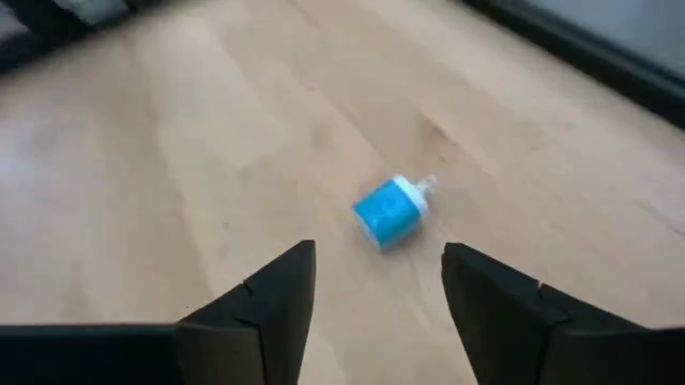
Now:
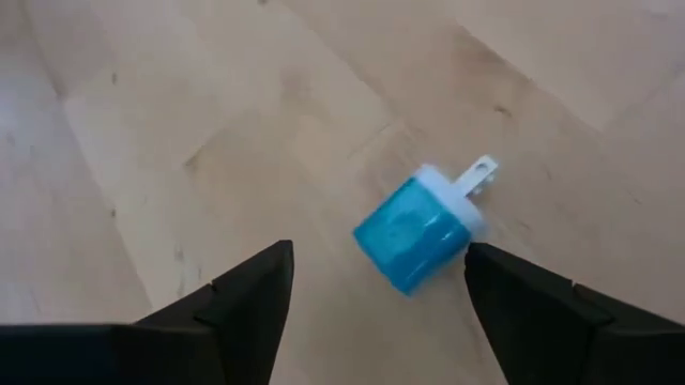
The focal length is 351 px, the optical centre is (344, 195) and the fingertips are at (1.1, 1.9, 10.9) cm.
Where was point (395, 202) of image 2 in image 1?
[381, 192]
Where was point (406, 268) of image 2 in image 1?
[383, 225]
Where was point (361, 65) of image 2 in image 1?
[362, 127]
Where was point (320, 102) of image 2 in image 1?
[334, 144]
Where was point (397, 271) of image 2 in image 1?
[379, 226]
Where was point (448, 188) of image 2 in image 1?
[411, 188]
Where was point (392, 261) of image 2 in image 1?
[375, 220]
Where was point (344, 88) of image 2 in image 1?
[350, 138]
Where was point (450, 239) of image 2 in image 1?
[408, 211]
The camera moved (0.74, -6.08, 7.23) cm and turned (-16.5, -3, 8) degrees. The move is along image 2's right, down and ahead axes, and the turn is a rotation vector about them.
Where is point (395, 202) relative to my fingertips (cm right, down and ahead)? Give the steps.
Match in image 1: (381, 192)
Lens distortion: small
Corrected for the turn = (381, 192) rotated by (16.5, 3, -8) degrees = (394, 81)
Parallax in y = 81 - 202 = -121 px
Pixels from centre = 81 - 195 = -114 px
Depth = (focal length · move down - pixels from centre · move ahead) / parallax = (351 · (-6.08) - (-114) · 7.23) / (-121) = (-2134.08 - (-824.22)) / (-121) = -1309.86 / (-121) = 10.8 cm
Right of the camera = (x - centre x) · depth / focal length = (395 - 344) · 10.8 / 351 = 1.6 cm
Down from the camera = (y - centre y) · depth / focal length = (202 - 195) · 10.8 / 351 = 0.2 cm
From the fingertips = (right, down, depth) - fingertips = (1.6, 0.2, 10.8) - (1.1, 1.9, 10.9) = (0.5, -1.7, -0.1) cm
If I closed now, would that point be between the fingertips? maybe
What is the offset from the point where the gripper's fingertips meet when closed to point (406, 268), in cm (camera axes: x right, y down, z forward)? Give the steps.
Match in image 1: (383, 225)
Lens distortion: small
Corrected for the turn = (383, 225) rotated by (16.5, 3, -8) degrees = (399, 116)
Parallax in y = 116 - 268 = -152 px
Pixels from centre = 116 - 195 = -79 px
Depth = (focal length · move down - pixels from centre · move ahead) / parallax = (351 · (-6.08) - (-79) · 7.23) / (-152) = (-2134.08 - (-571.17)) / (-152) = -1562.91 / (-152) = 10.3 cm
Right of the camera = (x - centre x) · depth / focal length = (406 - 344) · 10.3 / 351 = 1.8 cm
Down from the camera = (y - centre y) · depth / focal length = (268 - 195) · 10.3 / 351 = 2.1 cm
From the fingertips = (right, down, depth) - fingertips = (1.8, 2.1, 10.3) - (1.1, 1.9, 10.9) = (0.7, 0.2, -0.6) cm
If I closed now, would that point be between the fingertips? yes
